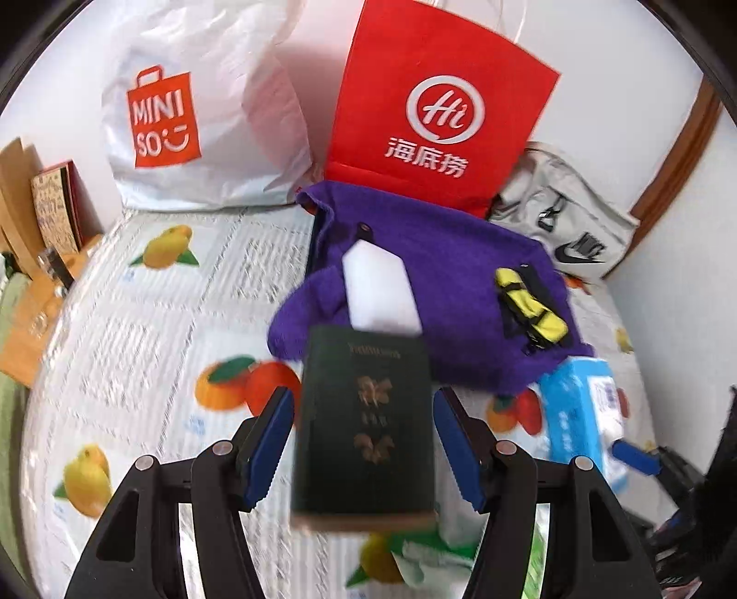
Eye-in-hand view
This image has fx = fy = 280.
The distance between the camera and the white sponge block at (378,290) comes out to twenty-two centimetres.
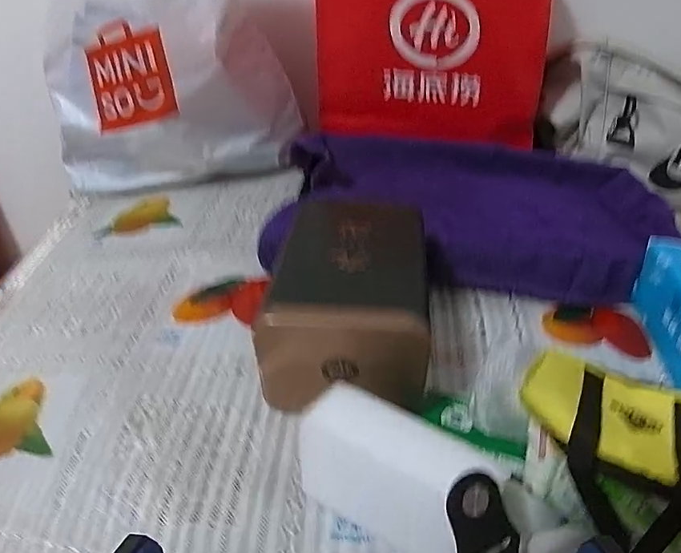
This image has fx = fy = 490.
The distance between the camera and the red paper bag at (427,18) comes out to forty-three centimetres.
